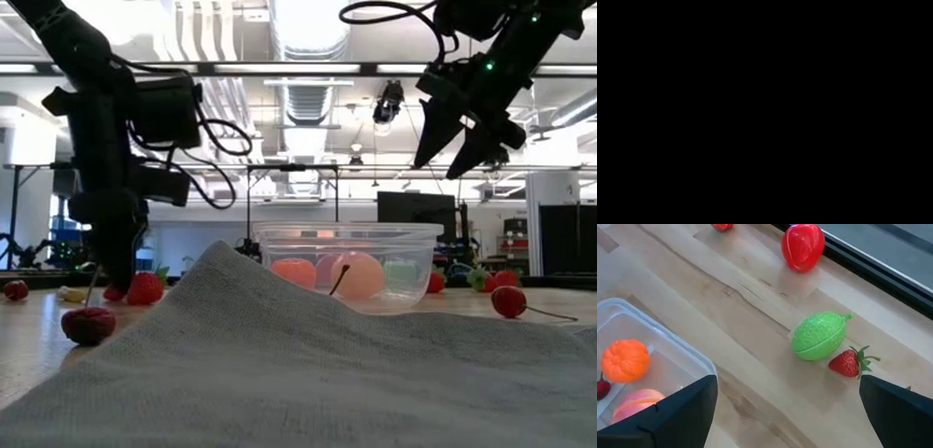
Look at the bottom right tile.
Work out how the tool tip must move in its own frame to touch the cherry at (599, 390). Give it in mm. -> 218 left, 85 down and 131 forward
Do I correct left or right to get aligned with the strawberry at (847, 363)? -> right
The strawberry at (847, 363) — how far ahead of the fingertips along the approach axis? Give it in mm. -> 128
